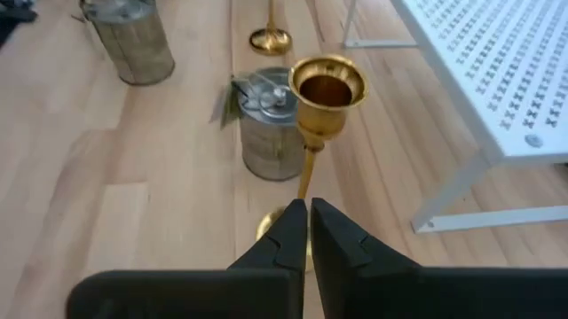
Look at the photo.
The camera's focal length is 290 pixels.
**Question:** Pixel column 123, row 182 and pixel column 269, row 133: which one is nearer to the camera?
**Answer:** pixel column 269, row 133

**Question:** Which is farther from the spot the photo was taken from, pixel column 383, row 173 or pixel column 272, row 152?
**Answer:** pixel column 383, row 173

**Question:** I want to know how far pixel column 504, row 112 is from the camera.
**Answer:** 19 centimeters

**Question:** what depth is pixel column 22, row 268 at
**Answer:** 25 centimeters

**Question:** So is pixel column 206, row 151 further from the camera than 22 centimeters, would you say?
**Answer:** yes

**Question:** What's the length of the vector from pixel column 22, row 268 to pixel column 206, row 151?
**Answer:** 19 centimeters

